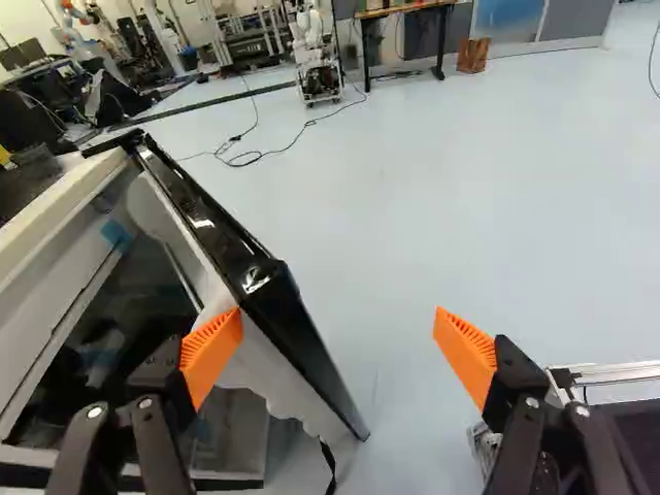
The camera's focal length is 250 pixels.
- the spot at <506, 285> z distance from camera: 102 cm
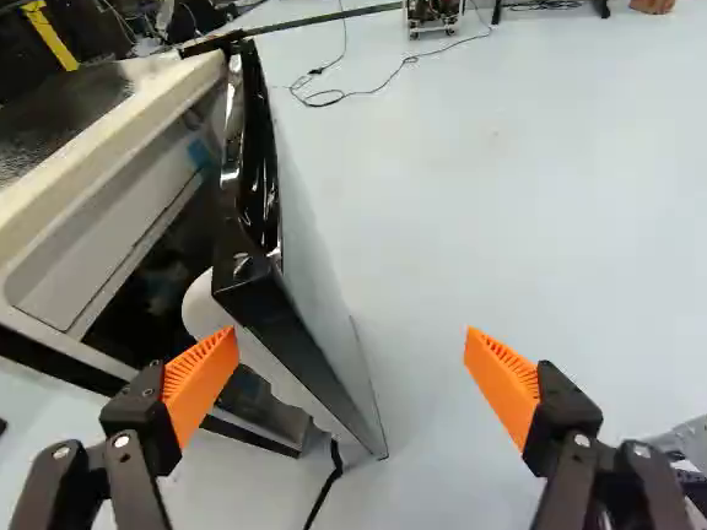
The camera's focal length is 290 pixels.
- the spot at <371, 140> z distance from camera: 175 cm
